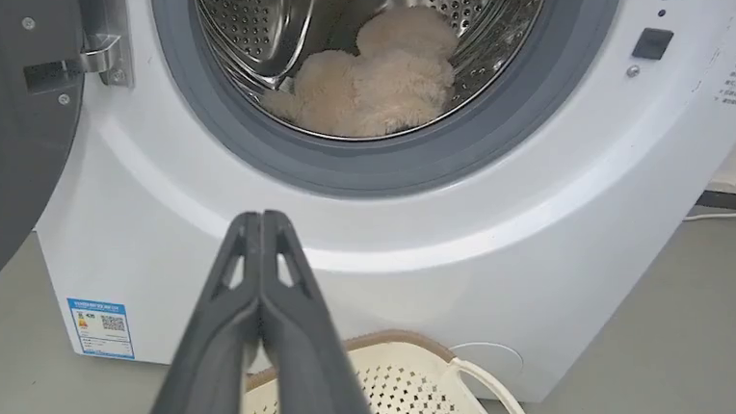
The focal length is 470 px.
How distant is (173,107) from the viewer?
1.240 feet

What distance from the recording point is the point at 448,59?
0.577 meters

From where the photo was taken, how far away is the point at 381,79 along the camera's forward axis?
1.754 feet

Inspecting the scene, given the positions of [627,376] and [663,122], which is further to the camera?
[627,376]

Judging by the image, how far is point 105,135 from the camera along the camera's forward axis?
1.204ft

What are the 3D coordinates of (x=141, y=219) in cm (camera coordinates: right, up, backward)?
(-21.9, -1.2, -42.1)

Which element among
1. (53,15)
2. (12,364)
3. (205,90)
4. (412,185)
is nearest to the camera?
(53,15)

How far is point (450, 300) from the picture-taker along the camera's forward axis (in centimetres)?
51.6

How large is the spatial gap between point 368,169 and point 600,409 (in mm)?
510

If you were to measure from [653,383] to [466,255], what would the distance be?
1.537 feet

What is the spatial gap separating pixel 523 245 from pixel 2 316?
0.687 meters

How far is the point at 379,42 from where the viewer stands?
0.594m

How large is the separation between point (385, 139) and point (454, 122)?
0.070 metres

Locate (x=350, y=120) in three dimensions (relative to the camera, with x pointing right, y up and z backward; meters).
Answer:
(-0.023, 0.097, -0.534)

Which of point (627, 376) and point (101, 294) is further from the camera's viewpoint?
point (627, 376)

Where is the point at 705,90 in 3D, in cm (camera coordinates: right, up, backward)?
(24.6, 8.6, -39.0)

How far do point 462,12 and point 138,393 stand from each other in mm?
704

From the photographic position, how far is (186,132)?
1.288 feet

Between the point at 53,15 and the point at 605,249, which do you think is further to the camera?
the point at 605,249

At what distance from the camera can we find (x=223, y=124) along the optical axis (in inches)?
15.38

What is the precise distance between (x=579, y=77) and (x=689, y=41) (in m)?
0.076

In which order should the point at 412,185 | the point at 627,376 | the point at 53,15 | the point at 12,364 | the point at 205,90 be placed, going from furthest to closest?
the point at 627,376 > the point at 12,364 > the point at 412,185 > the point at 205,90 > the point at 53,15

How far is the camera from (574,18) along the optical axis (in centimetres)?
36.9
